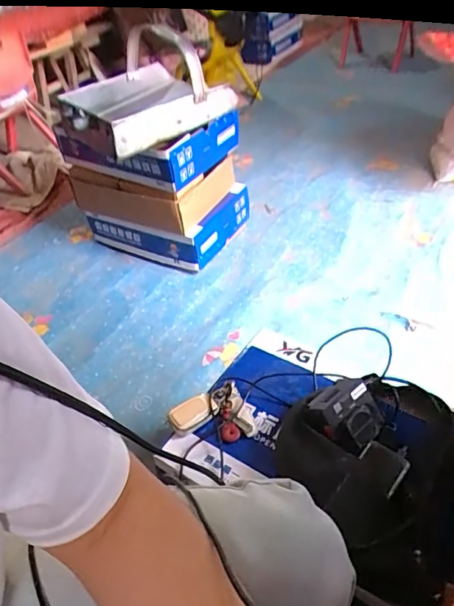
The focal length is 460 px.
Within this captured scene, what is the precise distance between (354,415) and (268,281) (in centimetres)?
72.7

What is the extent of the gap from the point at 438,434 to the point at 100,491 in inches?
18.44

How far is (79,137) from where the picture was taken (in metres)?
1.186

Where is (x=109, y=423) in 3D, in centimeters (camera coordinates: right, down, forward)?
(-7.7, 7.9, 30.4)

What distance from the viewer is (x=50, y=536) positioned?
0.873 ft

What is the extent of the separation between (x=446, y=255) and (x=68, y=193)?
124.6 cm

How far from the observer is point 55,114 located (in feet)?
6.364

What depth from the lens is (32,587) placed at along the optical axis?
33.0 centimetres

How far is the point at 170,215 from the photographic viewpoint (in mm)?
1188

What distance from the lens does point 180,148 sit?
1091 mm

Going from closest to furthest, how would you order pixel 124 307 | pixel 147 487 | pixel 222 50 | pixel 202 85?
pixel 147 487 → pixel 202 85 → pixel 124 307 → pixel 222 50

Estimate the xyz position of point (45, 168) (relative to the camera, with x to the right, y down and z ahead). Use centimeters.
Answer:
(-66.3, -49.1, 169.7)

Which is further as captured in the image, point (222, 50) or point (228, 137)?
point (222, 50)

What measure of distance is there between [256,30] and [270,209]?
100.5 cm

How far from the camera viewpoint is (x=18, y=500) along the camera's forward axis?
9.29 inches

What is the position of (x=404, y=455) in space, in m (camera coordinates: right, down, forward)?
(0.216, 0.185, 0.564)

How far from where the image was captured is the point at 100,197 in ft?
4.204

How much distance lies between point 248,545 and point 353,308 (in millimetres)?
913

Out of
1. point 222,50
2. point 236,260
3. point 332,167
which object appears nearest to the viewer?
point 236,260

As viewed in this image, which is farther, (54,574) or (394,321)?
(394,321)

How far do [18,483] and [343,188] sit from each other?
1.443 metres

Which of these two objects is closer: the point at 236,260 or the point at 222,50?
the point at 236,260

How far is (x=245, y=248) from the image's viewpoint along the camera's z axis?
1.358 meters
